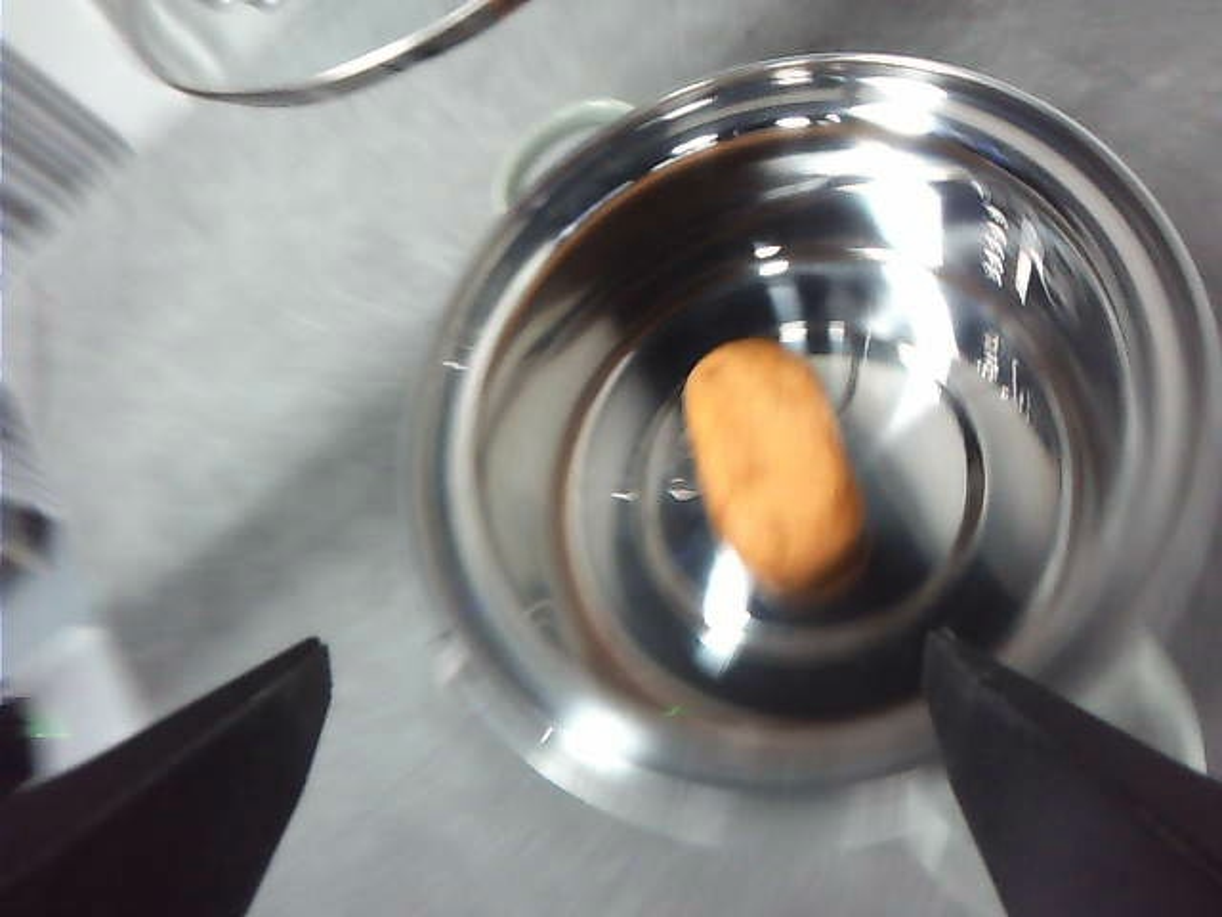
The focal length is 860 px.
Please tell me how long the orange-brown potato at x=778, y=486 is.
9.3 centimetres.
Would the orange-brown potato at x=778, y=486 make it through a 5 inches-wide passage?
yes
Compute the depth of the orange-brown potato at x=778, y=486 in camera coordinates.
Roughly 28.5 centimetres from the viewpoint.
